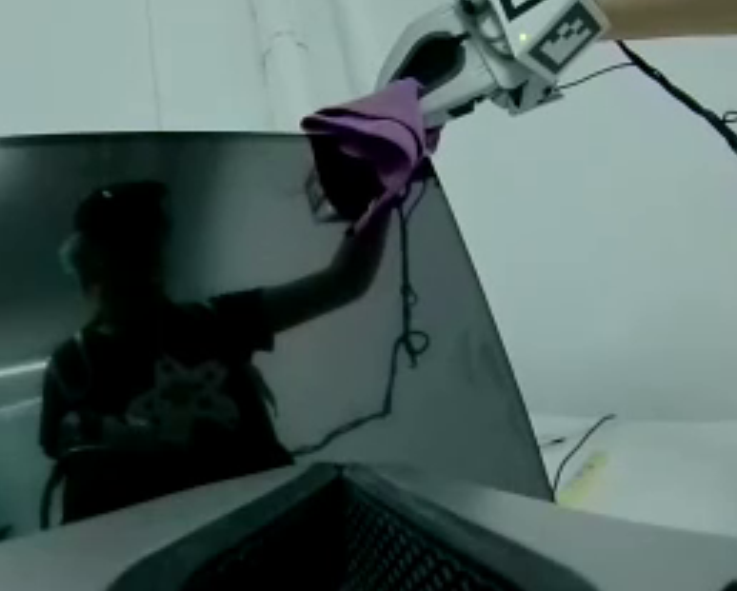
[INFO] the spot at (698,346) camera distance: 63.7 cm
[INFO] closer: the spot at (192,309) or the spot at (72,104): the spot at (192,309)
[INFO] depth reading for the spot at (387,329): 29.7 cm
[INFO] the spot at (535,58) z distance from camera: 27.7 cm
[INFO] the spot at (589,12) depth (from camera): 25.2 cm
